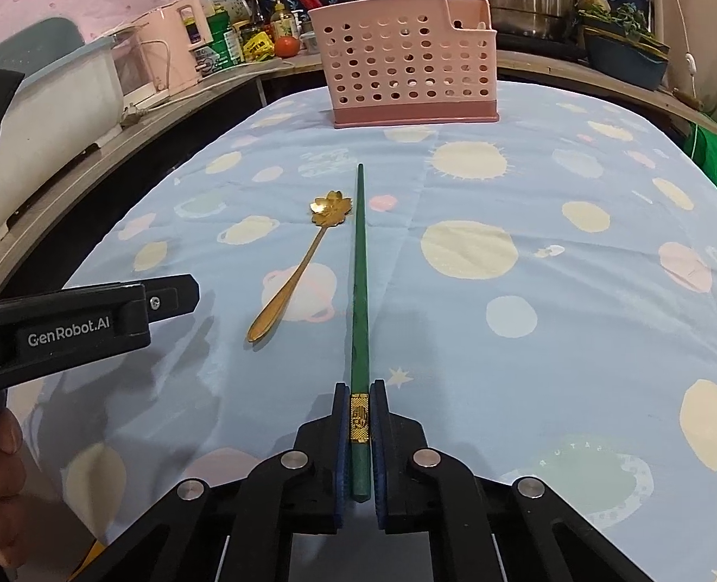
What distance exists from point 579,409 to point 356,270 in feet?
0.407

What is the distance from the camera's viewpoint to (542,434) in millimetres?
103

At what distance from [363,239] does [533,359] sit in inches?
4.42

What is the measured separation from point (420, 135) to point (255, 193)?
6.31 inches

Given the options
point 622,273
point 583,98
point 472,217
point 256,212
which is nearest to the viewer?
point 622,273

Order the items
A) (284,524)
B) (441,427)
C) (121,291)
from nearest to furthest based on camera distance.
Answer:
(284,524) < (121,291) < (441,427)

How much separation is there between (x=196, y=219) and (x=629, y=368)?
0.309 meters

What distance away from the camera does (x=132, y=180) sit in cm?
51.5

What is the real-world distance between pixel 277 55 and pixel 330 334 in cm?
99.6

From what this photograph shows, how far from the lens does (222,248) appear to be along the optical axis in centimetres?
21.8

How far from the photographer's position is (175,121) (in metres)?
0.413

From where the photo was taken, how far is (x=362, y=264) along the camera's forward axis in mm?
174

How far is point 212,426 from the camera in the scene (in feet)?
0.420

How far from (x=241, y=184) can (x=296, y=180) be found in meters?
0.058

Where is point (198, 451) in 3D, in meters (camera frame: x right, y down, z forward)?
(-0.069, 0.068, 0.120)

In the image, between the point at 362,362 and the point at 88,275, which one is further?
the point at 88,275

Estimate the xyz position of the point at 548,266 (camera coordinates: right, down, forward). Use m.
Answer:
(0.101, -0.014, 0.159)

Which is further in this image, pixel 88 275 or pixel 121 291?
pixel 88 275

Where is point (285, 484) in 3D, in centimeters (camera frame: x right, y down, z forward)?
(-1.6, 4.2, 6.4)

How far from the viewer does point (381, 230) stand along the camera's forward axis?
20.0 centimetres

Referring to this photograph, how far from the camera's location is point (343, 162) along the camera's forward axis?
276 mm

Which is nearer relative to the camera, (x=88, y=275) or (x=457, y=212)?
(x=457, y=212)

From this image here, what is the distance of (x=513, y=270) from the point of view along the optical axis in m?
0.161
